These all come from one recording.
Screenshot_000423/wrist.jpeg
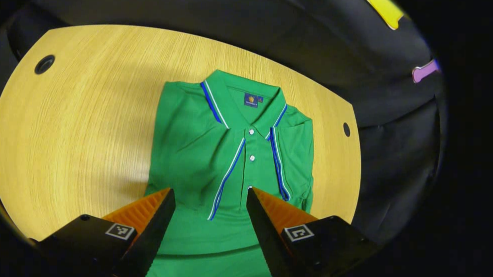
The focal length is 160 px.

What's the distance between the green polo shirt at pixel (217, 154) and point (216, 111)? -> The 3D distance between the green polo shirt at pixel (217, 154) and point (216, 111) comes to 7.7 centimetres.
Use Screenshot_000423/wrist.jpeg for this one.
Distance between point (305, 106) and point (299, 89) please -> Going straight from point (305, 106) to point (299, 89) covers 5.1 centimetres.
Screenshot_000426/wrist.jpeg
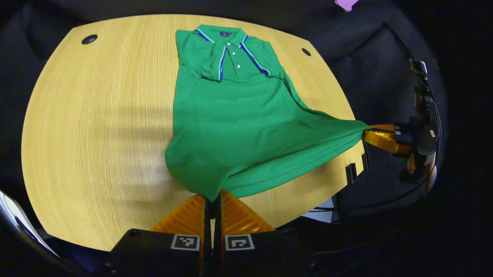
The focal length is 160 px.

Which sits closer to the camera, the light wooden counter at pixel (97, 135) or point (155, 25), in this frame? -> In this photo, of the light wooden counter at pixel (97, 135) and point (155, 25), the one closer to the camera is the light wooden counter at pixel (97, 135).
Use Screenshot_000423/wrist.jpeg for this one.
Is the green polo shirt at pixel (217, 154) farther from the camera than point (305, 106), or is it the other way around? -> From the camera's viewpoint, the farther of the green polo shirt at pixel (217, 154) and point (305, 106) is point (305, 106).
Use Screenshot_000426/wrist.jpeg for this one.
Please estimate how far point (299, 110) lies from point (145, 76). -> The segment joining point (299, 110) and point (145, 76) has a length of 39.1 centimetres.
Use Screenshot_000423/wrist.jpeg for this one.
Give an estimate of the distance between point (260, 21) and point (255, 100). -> distance from point (260, 21) to point (255, 100) is roughly 18.6 centimetres
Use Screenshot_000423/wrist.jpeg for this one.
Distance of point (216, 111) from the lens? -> Seen from the camera, point (216, 111) lies at a depth of 24.1 centimetres.
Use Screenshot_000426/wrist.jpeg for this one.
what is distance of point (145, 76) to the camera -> The distance between the lens and point (145, 76) is 26.6 centimetres.
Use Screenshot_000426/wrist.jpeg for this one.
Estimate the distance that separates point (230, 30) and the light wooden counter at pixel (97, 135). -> As the crow flies, point (230, 30) to the light wooden counter at pixel (97, 135) is 52.2 centimetres.
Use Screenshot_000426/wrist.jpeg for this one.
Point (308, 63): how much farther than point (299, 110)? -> From the viewpoint, point (308, 63) is farther than point (299, 110) by approximately 14.4 centimetres.
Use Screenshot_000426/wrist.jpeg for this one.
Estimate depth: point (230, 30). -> The distance between the camera and point (230, 30) comes out to 42.3 centimetres.
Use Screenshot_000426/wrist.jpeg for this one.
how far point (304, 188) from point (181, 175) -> The segment joining point (304, 188) and point (181, 175) has a length of 28.5 centimetres.
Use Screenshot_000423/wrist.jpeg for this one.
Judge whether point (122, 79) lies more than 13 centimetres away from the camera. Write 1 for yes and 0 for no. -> 1
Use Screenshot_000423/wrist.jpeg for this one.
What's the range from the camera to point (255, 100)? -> Relative to the camera, point (255, 100) sits at a depth of 28.8 centimetres.
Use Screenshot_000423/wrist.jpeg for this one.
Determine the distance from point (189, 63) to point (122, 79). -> The 3D distance between point (189, 63) and point (122, 79) comes to 12.2 centimetres.
